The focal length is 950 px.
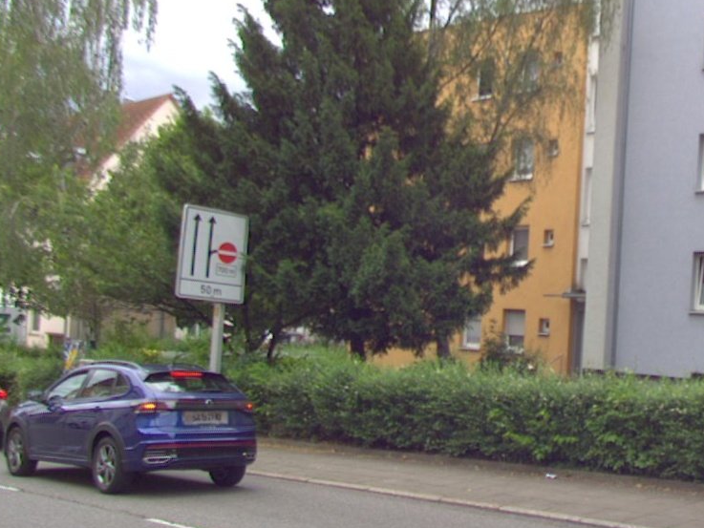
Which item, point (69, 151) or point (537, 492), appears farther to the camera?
point (69, 151)

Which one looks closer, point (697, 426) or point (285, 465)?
point (697, 426)

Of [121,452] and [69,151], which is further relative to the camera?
[69,151]

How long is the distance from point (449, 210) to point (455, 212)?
16 centimetres

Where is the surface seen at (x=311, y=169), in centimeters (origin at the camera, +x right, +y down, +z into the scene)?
(-68, -167, 1804)

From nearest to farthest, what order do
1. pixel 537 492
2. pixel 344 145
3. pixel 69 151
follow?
pixel 537 492 → pixel 344 145 → pixel 69 151

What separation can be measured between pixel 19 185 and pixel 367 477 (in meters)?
23.6

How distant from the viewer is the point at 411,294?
17189 mm

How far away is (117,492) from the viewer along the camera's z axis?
11082mm

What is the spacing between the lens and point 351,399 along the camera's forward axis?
1514cm

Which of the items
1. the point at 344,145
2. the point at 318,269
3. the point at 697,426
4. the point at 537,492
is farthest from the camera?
the point at 318,269

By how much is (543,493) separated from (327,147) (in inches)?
328

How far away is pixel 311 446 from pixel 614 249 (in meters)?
10.1

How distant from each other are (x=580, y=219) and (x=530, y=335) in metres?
3.92

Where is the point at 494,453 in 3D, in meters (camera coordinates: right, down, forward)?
(1.98, 2.56, 13.04)

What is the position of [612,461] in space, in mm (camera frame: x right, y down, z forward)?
(3243, 2391, 11430)

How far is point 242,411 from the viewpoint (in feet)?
38.2

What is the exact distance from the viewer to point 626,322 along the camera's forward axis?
22302mm

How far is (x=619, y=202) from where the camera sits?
890 inches

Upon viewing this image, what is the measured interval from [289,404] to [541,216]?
1553 centimetres

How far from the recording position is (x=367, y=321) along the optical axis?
1876 centimetres

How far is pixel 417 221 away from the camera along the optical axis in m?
17.6

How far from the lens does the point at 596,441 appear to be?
1165 centimetres
